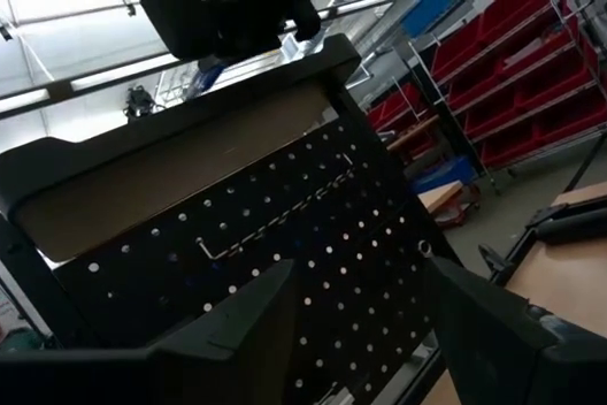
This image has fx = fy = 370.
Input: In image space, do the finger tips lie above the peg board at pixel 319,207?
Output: No.
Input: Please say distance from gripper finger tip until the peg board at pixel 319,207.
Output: The fingertips are 379 mm from the peg board at pixel 319,207.
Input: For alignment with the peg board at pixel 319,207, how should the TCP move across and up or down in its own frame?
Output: The sideways and vertical offset from the gripper's axis to the peg board at pixel 319,207 is 29 mm to the left and 107 mm down.
